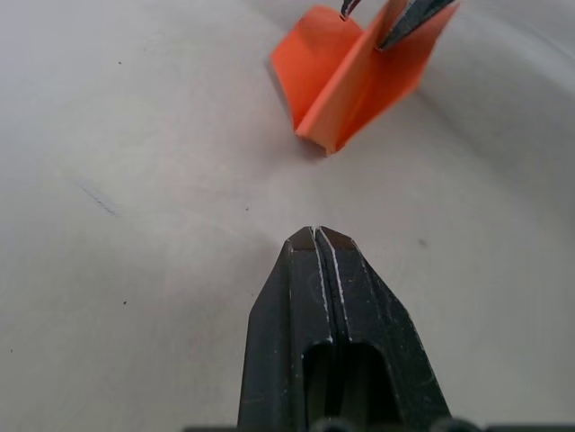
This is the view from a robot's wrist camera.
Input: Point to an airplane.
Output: (346,81)
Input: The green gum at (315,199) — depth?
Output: I can't find the green gum in this picture.
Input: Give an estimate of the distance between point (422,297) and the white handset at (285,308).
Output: I can't answer that: there isn't a white handset in the photo.
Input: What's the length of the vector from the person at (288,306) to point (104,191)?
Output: I can't find the person in this picture.
